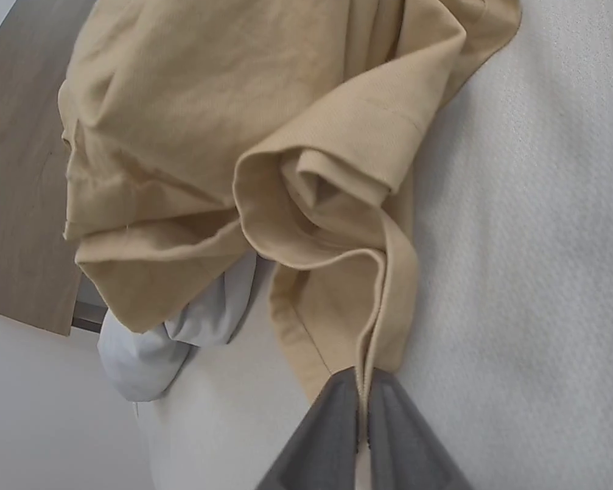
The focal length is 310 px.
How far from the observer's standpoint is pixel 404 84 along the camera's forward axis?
0.07m

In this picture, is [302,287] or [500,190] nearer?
[500,190]

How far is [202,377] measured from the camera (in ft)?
0.69

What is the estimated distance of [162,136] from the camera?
74mm

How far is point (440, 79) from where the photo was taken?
0.07 m

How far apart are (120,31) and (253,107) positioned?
2.00 inches

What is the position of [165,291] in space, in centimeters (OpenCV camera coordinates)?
(-6.3, 2.1, 13.7)

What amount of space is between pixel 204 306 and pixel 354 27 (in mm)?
158

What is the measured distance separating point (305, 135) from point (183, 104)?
32mm

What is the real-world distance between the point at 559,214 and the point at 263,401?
143mm

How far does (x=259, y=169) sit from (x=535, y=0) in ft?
0.37

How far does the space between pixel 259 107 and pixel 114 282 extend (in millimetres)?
86

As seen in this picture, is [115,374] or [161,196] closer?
[161,196]

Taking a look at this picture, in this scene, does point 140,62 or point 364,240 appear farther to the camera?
point 364,240

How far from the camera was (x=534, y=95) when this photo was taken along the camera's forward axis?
7.1cm

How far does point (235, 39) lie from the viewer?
0.07m

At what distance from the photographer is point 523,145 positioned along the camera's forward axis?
0.07m

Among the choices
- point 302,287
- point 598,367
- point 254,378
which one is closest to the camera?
point 598,367

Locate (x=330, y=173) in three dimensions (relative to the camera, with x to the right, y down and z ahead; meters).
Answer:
(0.005, -0.016, 0.069)

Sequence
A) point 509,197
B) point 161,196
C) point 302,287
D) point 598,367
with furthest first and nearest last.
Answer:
point 302,287, point 161,196, point 509,197, point 598,367

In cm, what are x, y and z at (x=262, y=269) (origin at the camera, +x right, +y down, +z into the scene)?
(-2.5, 1.4, 18.2)

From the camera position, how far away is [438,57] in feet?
0.24

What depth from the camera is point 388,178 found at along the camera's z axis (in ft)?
0.23
